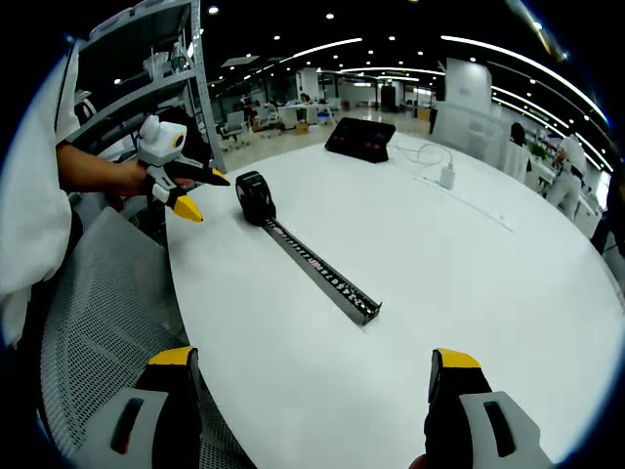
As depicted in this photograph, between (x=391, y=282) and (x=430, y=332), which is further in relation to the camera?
(x=391, y=282)

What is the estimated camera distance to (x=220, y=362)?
178mm

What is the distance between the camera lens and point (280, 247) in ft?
0.976

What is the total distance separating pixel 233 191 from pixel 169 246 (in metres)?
0.208

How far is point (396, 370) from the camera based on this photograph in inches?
6.51

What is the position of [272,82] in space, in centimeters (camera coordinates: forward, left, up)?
(421.6, 116.1, 452.9)

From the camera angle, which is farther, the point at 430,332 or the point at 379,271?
the point at 379,271

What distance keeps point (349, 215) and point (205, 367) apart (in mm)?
308

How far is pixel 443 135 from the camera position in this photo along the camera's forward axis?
858mm

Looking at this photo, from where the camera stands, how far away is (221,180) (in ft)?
1.096

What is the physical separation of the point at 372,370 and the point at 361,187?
0.354 metres

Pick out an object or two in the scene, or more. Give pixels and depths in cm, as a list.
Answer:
- case [255,198]: 33.0 cm
- blade [312,265]: 26.3 cm

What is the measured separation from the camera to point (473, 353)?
0.524ft

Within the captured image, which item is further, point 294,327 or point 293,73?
point 293,73

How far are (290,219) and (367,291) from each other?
18.2cm

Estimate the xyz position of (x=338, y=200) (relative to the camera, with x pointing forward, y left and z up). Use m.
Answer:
(0.382, -0.043, 0.090)

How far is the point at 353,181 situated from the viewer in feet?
1.442

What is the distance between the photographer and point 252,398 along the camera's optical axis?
0.153 metres
